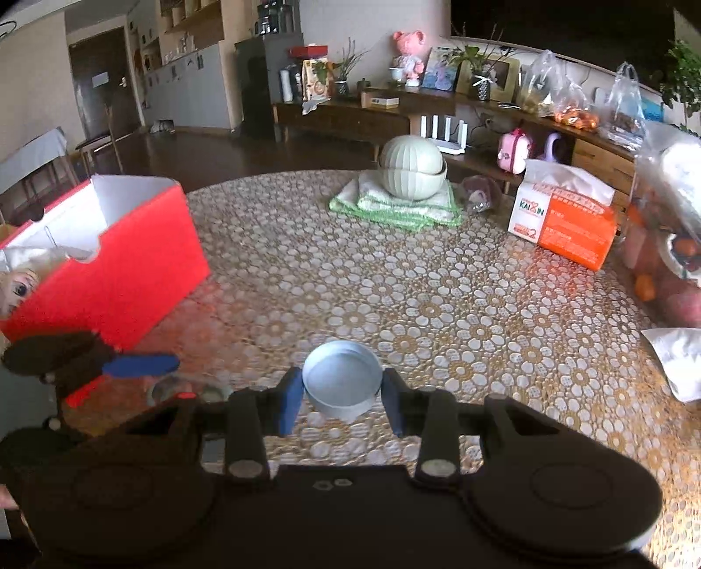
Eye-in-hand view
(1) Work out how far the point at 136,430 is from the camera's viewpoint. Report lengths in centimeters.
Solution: 6.7 centimeters
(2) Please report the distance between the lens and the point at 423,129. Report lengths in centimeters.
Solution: 153.9 centimeters
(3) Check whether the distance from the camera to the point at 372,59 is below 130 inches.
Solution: yep
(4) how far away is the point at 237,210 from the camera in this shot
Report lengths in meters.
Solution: 0.428 meters
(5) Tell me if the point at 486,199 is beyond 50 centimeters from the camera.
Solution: nope
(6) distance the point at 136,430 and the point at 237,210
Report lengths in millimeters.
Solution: 406 millimeters
